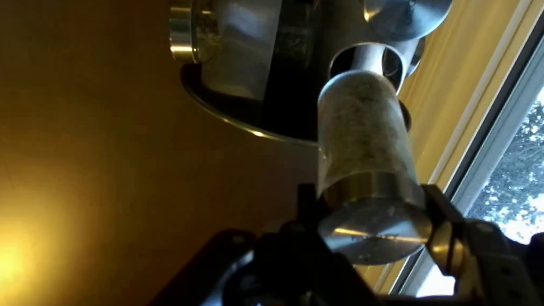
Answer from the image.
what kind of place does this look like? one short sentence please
it looks like an indoor spot right beside a window, with a plain brownish surface filling the left side.
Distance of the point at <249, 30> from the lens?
The point at <249, 30> has a depth from the camera of 235 millimeters.
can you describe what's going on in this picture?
a dark gripper at the bottom of the view is around a cylinder with a shiny metal end and a speckled, see-through-looking body. behind it are more shiny metal cylinders and a curved dark piece with a metallic rim. there's a brown surface with a warm glow on the left, and a window with trees outside on the right.
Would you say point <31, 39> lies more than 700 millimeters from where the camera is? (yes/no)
No.
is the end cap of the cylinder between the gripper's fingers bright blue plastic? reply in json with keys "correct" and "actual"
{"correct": false, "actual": "the end cap is shiny and silver, and looks like metal"}
